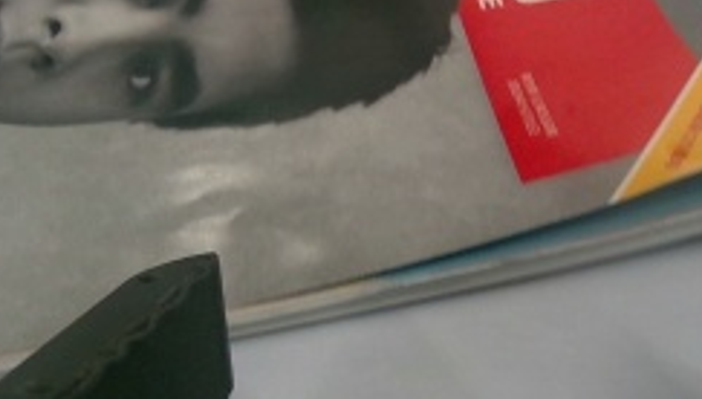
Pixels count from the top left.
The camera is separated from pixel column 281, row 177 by 14.3 cm.
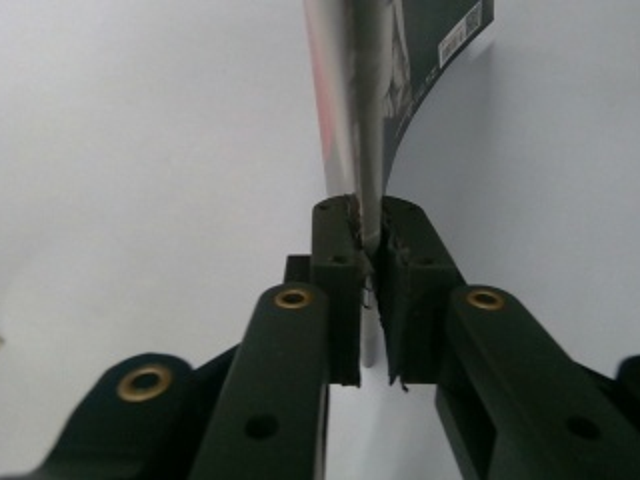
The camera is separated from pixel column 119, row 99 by 25.2 cm.
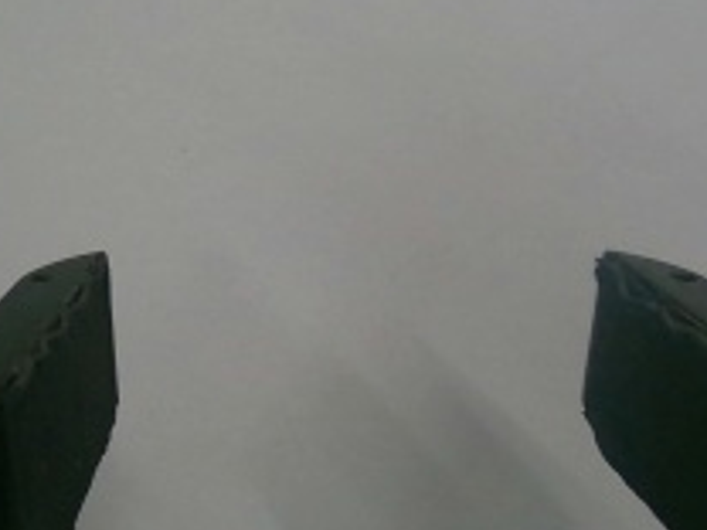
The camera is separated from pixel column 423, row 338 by 13.9 cm.
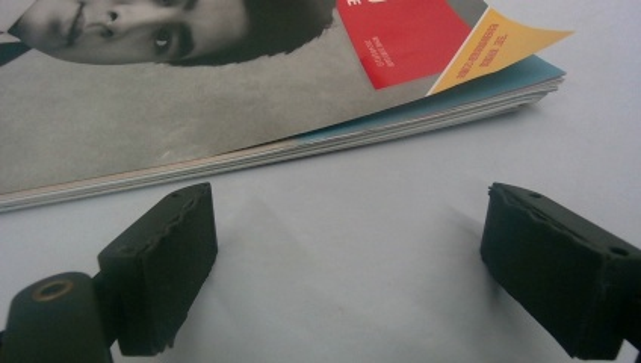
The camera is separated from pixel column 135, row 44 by 14.4 cm.
